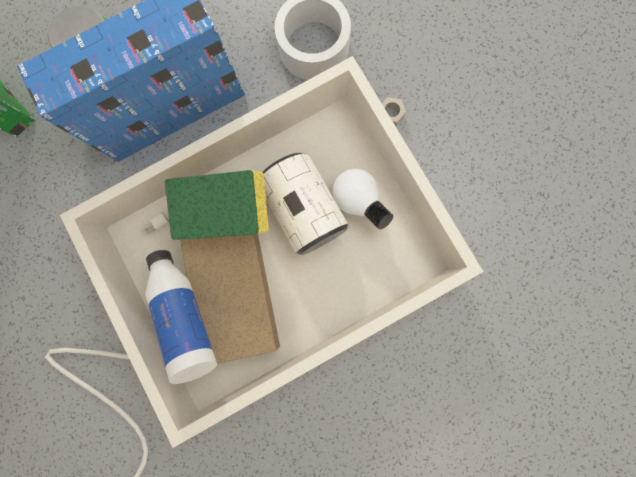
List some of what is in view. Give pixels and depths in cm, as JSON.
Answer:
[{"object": "plug", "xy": [155, 223], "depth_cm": 54.8}, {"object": "can", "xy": [302, 203], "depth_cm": 48.3}, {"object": "bottle", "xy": [177, 321], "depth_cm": 44.8}, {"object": "sponge", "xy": [217, 205], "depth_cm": 46.1}]

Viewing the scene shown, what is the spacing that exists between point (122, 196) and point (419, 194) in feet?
1.176

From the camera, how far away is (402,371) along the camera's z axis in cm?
53.3

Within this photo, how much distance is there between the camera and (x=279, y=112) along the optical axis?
510 mm

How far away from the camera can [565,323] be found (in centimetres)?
53.4

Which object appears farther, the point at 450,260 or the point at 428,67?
the point at 428,67

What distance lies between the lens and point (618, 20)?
1.894 ft

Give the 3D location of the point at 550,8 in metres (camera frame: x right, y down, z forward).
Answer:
(0.327, -0.324, 0.582)

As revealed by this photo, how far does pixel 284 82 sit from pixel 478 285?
38.4 centimetres

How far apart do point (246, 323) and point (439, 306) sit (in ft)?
0.818

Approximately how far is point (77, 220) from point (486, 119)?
54.4 centimetres

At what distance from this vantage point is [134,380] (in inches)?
21.30

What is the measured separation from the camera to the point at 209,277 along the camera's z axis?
509 mm

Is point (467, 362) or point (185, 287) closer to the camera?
point (185, 287)

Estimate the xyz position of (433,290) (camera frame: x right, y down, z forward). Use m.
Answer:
(0.131, 0.059, 0.469)

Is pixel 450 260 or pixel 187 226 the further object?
pixel 450 260

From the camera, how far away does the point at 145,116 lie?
1.666 ft

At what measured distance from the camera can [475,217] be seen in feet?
1.812
